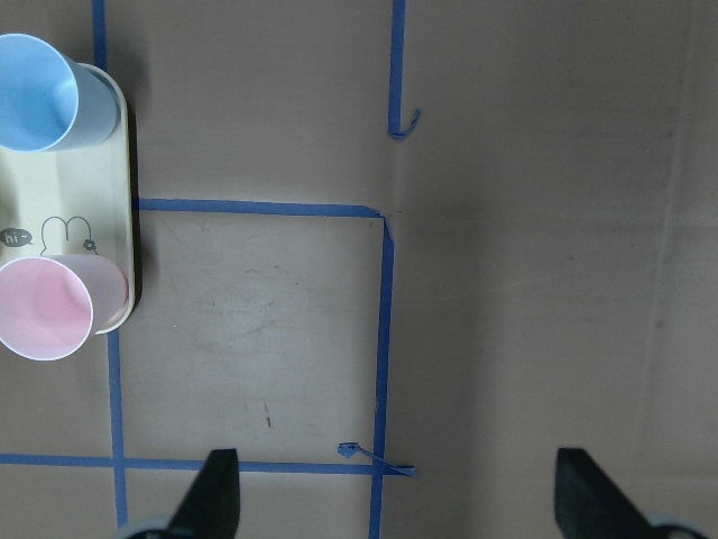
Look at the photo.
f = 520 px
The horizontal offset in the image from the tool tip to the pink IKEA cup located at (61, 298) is 0.270 metres to the left.
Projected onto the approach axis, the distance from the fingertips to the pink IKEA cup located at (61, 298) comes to 0.281 metres.
